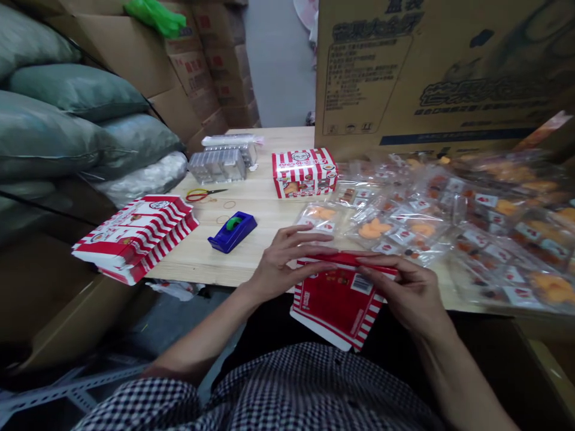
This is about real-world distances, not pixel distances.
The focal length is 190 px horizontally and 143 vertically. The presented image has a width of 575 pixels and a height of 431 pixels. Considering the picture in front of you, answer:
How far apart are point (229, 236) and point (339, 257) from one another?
0.347 meters

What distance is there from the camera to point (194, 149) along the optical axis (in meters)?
1.320

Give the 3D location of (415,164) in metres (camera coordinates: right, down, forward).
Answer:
(0.447, -0.236, 0.671)

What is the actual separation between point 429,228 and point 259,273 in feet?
1.554

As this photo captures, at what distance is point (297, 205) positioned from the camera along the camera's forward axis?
0.655 meters

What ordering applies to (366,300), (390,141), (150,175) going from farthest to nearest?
1. (150,175)
2. (390,141)
3. (366,300)

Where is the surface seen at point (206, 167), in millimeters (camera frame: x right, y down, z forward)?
(-315, -250, 723)

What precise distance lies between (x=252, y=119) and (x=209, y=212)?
5.325 feet

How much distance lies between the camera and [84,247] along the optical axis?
0.442 m

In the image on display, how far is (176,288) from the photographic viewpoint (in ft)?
2.519

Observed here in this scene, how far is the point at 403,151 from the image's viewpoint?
2.318ft

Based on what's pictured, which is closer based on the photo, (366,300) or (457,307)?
(366,300)

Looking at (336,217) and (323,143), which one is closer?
(336,217)

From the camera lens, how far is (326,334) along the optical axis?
343 mm

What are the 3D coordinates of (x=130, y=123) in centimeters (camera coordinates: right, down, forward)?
(-66.8, -52.0, 77.7)

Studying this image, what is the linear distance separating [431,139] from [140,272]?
3.507 ft

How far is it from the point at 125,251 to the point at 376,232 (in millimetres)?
623

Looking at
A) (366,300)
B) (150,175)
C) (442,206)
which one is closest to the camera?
(366,300)

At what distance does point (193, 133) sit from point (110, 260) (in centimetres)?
131.6

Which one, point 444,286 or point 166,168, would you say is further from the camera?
point 166,168

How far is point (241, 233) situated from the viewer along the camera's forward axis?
54.1cm

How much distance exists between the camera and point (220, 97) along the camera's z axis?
63.84 inches

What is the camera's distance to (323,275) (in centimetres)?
29.1
